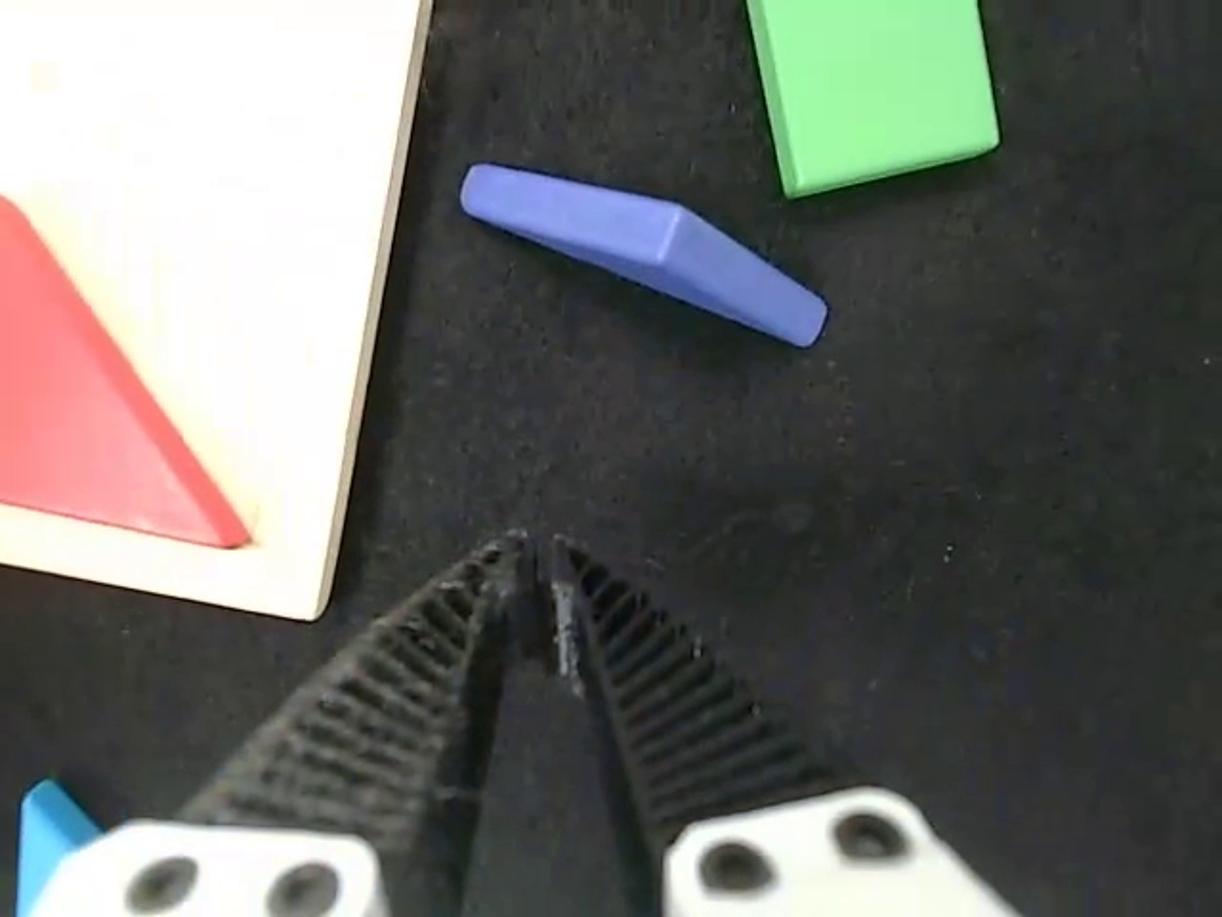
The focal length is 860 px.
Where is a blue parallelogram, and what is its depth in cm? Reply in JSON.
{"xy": [640, 251], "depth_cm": 13.0}
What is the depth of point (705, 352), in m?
0.158
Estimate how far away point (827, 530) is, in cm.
16.3
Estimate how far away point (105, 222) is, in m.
0.149
